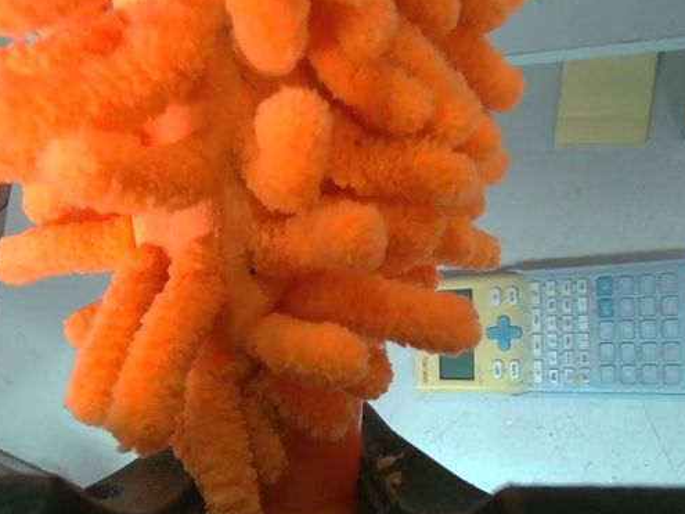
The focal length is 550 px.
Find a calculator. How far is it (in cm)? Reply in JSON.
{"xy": [608, 326], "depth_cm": 32.0}
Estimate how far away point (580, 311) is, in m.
0.33
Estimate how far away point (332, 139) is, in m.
0.07
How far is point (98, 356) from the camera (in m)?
0.07
